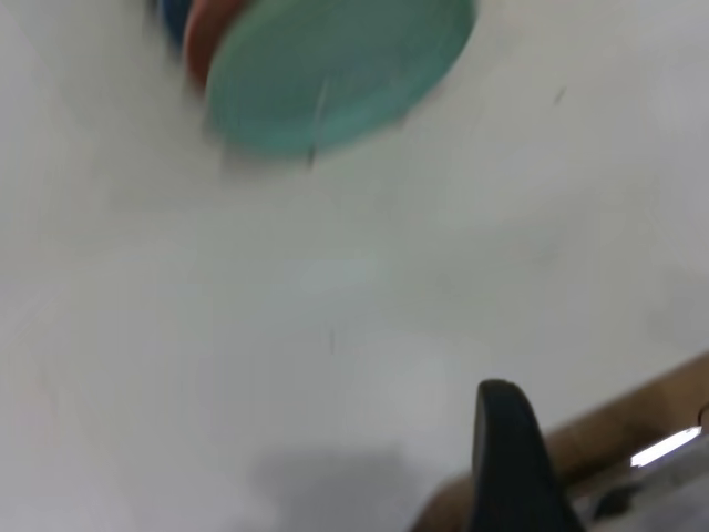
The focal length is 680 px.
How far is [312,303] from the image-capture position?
522mm

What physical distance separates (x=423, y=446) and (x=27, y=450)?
0.937 ft

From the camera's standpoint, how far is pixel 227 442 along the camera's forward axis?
0.497m

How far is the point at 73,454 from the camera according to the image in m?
0.492

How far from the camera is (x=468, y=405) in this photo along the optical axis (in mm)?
506

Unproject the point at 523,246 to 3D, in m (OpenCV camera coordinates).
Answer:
(0.127, -0.022, 0.536)

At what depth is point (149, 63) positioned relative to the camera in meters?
0.566

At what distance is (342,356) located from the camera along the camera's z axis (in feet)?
1.681

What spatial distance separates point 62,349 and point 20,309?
4.5 cm

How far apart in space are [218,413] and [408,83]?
0.957ft

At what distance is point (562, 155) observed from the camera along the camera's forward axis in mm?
556

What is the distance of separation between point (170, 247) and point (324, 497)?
0.728ft

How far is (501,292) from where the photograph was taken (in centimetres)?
52.6

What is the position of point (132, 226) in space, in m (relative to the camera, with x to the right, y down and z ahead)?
(-0.179, -0.037, 0.533)

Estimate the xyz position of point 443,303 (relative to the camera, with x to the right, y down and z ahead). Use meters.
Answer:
(0.063, 0.022, 0.523)

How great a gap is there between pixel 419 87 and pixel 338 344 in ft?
0.699

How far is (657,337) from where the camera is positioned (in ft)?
1.713

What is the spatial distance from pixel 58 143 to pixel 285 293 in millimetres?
220
